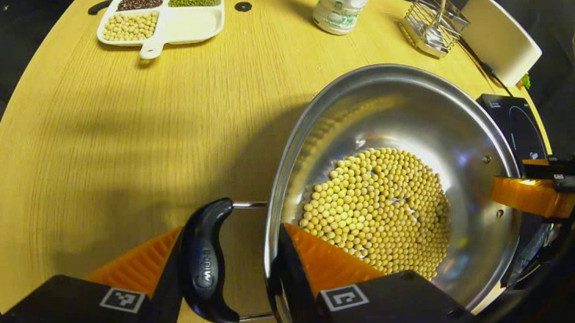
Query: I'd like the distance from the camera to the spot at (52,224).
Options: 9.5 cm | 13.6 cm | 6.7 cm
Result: 13.6 cm
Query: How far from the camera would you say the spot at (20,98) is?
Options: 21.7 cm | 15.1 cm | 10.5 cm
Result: 15.1 cm
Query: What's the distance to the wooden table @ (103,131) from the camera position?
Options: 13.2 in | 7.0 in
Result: 7.0 in
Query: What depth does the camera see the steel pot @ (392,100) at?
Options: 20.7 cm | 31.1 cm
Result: 20.7 cm
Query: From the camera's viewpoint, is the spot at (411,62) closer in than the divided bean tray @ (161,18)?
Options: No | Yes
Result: No
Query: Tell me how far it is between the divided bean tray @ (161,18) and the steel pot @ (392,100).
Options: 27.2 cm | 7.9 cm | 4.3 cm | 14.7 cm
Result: 27.2 cm
